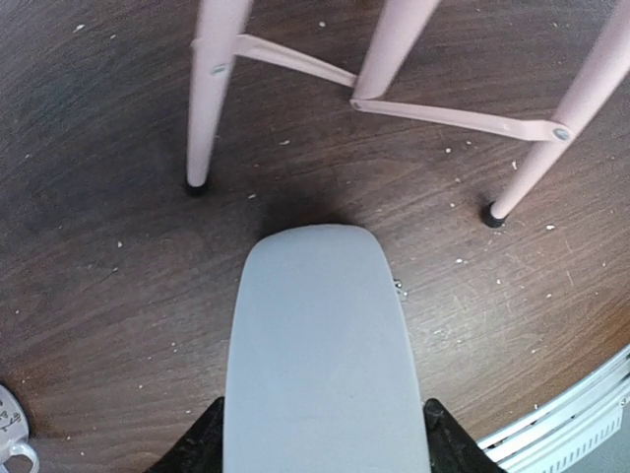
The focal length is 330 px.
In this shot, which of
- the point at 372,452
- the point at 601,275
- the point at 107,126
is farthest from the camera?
the point at 601,275

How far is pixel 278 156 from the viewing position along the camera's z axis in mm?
244

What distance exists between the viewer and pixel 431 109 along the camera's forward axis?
0.515 feet

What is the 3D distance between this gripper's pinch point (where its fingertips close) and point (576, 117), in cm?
14.0

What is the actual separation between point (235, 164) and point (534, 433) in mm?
397

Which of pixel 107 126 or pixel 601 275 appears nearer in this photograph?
pixel 107 126

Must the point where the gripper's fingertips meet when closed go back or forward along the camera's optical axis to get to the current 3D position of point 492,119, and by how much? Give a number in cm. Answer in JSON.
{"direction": "forward", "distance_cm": 3.5}

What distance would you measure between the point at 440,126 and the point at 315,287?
0.192 metres

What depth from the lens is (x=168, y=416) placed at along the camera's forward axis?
0.249m

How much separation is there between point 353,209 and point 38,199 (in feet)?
0.967

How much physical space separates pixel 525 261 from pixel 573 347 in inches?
4.82

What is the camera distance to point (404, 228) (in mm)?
251

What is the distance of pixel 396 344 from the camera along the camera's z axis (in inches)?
3.79

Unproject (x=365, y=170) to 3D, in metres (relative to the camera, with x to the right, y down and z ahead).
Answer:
(0.032, -0.057, 0.248)

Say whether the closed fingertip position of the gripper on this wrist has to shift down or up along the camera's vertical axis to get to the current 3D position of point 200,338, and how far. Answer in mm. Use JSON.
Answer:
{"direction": "down", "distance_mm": 21}

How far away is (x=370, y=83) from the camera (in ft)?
0.597

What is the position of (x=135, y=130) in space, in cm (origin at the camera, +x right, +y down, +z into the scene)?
(-15.8, -9.7, 23.6)

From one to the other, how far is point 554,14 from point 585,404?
1.480 feet

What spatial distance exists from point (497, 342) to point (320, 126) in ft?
0.784

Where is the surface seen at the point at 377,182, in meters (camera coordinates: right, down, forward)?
(0.041, -0.048, 0.249)

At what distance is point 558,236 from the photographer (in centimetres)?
26.0

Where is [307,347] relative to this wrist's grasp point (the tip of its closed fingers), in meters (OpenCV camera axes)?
(-0.006, -0.023, 0.002)

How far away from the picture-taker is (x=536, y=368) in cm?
26.6

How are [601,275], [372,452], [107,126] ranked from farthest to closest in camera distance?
[601,275] > [107,126] > [372,452]

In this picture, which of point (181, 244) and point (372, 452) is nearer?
point (372, 452)

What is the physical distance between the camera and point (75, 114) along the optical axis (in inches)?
9.10
